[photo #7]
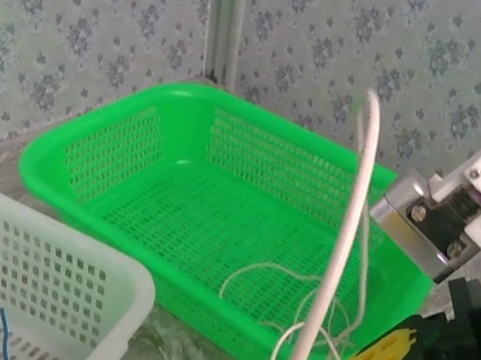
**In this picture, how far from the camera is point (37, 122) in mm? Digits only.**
706

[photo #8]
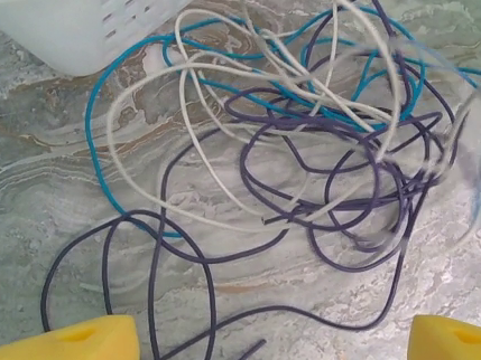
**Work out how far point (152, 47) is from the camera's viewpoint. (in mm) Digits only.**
214

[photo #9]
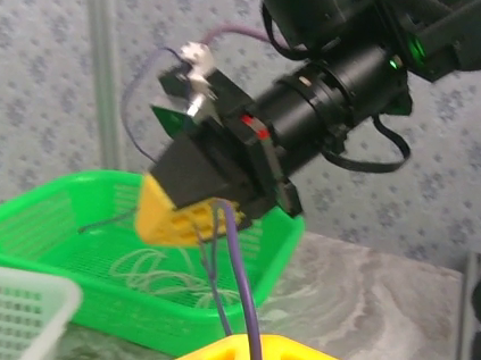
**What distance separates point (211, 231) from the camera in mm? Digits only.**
285

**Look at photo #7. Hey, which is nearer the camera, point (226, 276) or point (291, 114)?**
point (226, 276)

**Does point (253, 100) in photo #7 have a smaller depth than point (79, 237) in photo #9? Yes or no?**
No

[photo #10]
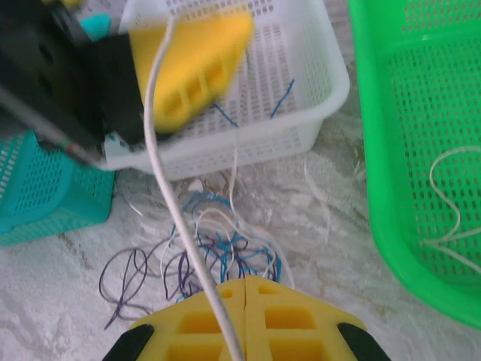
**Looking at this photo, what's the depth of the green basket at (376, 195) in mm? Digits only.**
199

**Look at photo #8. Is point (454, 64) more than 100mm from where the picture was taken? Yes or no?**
Yes

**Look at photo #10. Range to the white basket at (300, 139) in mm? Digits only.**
300

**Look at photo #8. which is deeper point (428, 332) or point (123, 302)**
point (123, 302)

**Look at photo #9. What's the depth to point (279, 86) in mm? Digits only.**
288

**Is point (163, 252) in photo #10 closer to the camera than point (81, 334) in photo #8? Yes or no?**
No

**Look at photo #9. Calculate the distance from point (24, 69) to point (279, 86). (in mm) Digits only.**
637

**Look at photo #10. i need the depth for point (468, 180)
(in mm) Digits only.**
273

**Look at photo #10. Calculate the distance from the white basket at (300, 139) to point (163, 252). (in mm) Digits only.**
200

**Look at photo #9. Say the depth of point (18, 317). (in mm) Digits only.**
428

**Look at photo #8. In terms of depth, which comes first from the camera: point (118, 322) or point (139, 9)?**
point (118, 322)

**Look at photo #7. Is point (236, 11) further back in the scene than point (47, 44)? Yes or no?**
Yes

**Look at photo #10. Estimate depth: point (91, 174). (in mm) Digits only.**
348

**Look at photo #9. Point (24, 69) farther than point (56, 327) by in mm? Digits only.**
410

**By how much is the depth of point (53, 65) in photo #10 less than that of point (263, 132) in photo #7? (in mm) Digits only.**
489

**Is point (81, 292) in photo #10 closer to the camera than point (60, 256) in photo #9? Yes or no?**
Yes

